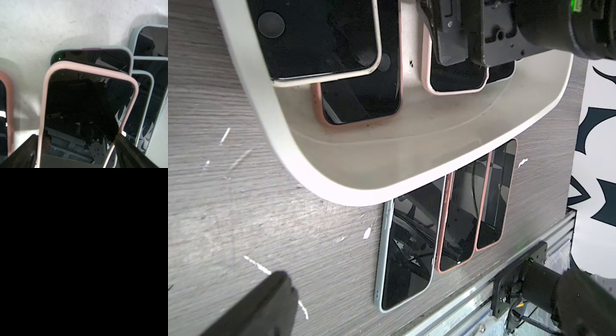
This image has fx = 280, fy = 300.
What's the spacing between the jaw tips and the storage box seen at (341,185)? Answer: 5.9 cm.
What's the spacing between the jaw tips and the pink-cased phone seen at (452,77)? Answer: 20.0 cm.
